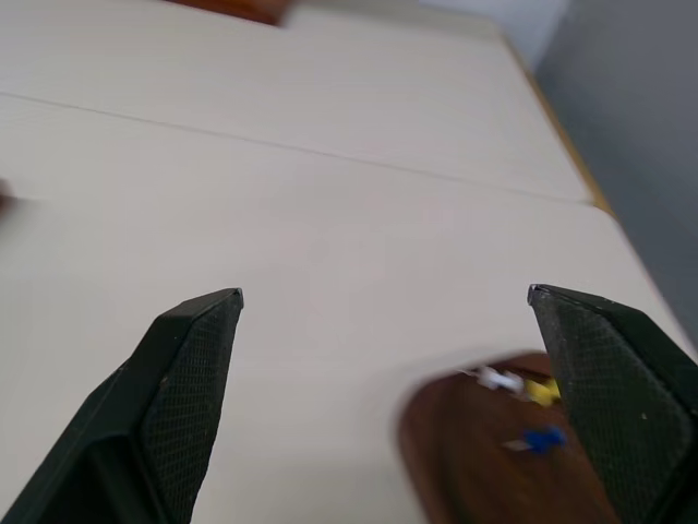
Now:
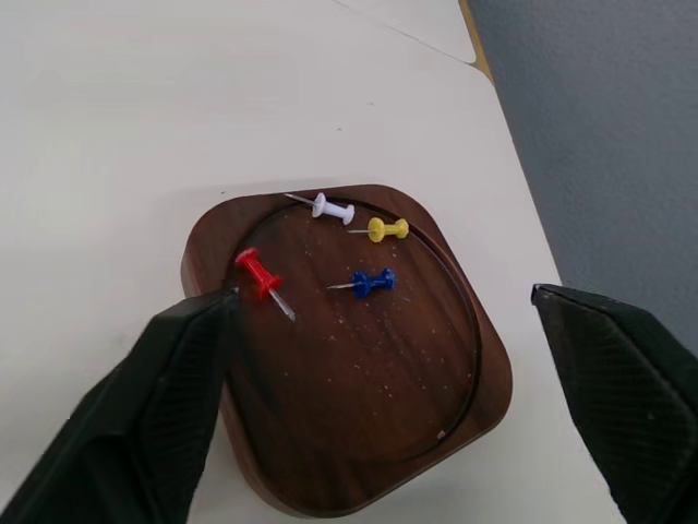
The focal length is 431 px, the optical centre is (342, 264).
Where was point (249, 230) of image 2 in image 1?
[439, 407]
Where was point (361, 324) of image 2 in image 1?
[543, 484]
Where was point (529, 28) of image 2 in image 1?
[633, 150]
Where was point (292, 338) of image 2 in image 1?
[490, 501]
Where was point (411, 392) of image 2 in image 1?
out of view
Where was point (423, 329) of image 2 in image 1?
hidden
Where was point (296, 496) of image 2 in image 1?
out of view
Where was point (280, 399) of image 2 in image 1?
out of view
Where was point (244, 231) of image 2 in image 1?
[436, 409]
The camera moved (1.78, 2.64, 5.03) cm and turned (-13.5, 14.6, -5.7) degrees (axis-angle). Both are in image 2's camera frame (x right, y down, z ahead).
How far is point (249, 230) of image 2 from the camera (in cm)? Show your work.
Match in image 1: (439, 407)
Lens distortion: small
Corrected for the turn = (439, 407) rotated by (13.5, -14.6, 5.7) degrees = (317, 301)
Parallax in y = 301 − 230 = 71 px
Pixels from centre = 301 − 264 = 37 px
Depth = (focal length × move down − pixels from centre × move ahead) ÷ parallax = (431 × 2.64 − 37 × 5.03) ÷ 71 = (1137.84 − 186.11) ÷ 71 = 951.73 ÷ 71 = 13.4 cm
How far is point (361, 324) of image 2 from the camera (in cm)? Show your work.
Match in image 1: (543, 484)
Lens distortion: small
Corrected for the turn = (543, 484) rotated by (13.5, -14.6, 5.7) degrees = (396, 368)
Parallax in y = 368 − 324 = 44 px
Pixels from centre = 368 − 264 = 104 px
Depth = (focal length × move down − pixels from centre × move ahead) ÷ parallax = (431 × 2.64 − 104 × 5.03) ÷ 44 = (1137.84 − 523.12) ÷ 44 = 614.72 ÷ 44 = 14.0 cm
